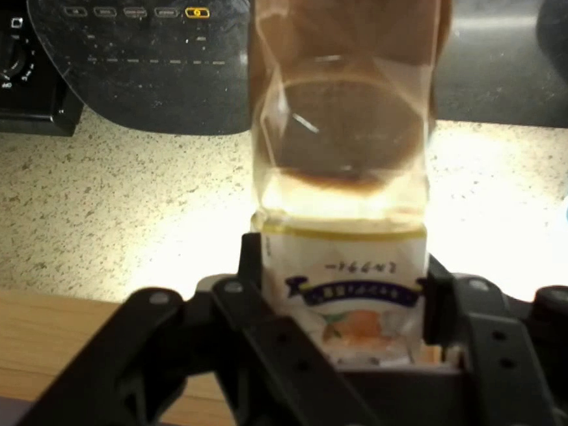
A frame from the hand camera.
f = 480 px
Estimate depth: the bottle at x=343, y=132. Report lengths in millimeters. A rough figure will do.
137mm.
i need the depth for the surface at x=313, y=270
Report lengths in millimeters. A rough figure will do.
135mm.
Checking: how far is the bottle at x=343, y=132 from the surface at x=538, y=231? Report lengths in millimeters. A rough figure will do.
572mm.
